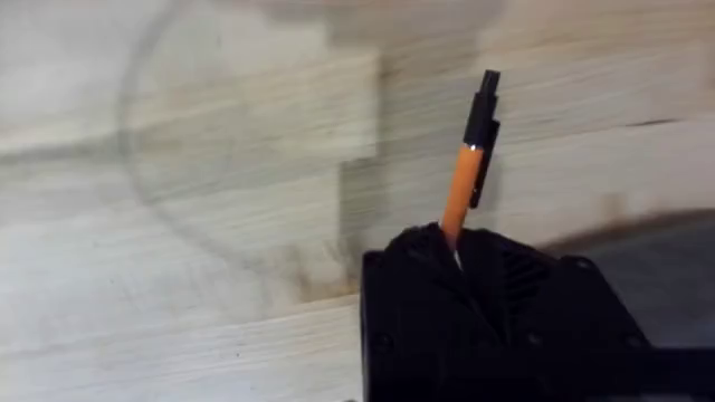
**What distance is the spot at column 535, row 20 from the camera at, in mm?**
It's roughly 238 millimetres from the lens.

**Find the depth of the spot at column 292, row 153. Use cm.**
26.0 centimetres.

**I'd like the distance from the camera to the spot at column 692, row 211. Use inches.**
It's 11.3 inches away.

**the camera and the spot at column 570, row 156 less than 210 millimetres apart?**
No

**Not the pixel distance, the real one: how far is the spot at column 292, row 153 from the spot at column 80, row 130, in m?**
Somewhere around 0.129 metres.

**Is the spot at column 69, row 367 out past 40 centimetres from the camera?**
No

